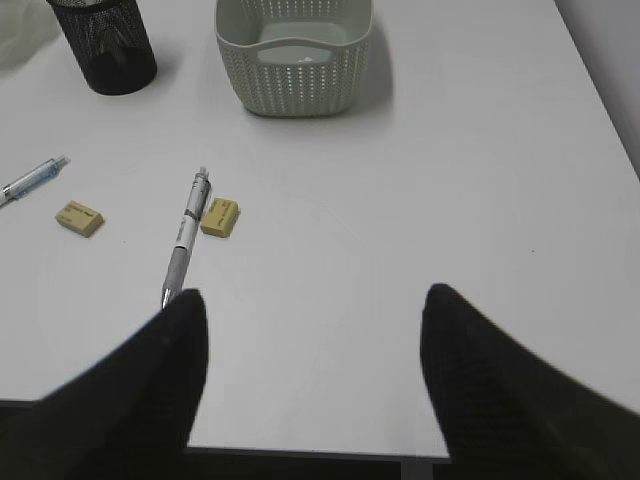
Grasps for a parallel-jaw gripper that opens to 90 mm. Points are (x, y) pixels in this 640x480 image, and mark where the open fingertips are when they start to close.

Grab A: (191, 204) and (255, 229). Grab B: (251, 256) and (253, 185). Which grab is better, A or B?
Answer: A

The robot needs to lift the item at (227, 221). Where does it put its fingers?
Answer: [[197, 214], [245, 225]]

